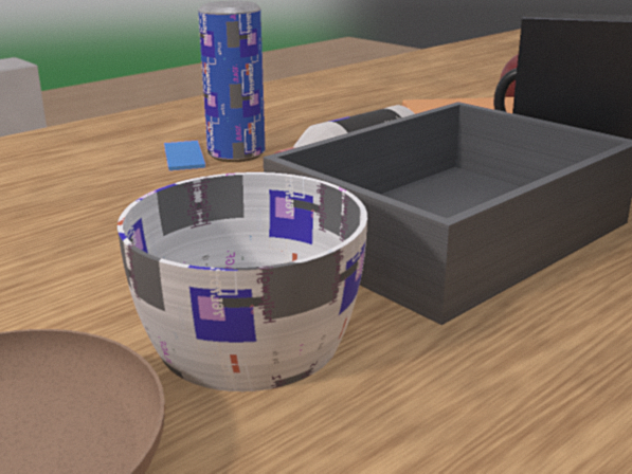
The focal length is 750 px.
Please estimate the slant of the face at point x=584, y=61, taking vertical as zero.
0°
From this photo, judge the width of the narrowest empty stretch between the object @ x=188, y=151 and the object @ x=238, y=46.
5 mm
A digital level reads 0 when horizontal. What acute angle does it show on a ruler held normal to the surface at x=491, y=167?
0°
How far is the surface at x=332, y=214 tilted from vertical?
4°
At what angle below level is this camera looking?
25°
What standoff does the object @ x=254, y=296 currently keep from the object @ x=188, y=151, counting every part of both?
226 mm
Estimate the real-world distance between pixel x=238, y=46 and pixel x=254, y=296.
352 mm
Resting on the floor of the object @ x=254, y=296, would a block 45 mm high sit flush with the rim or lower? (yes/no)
yes
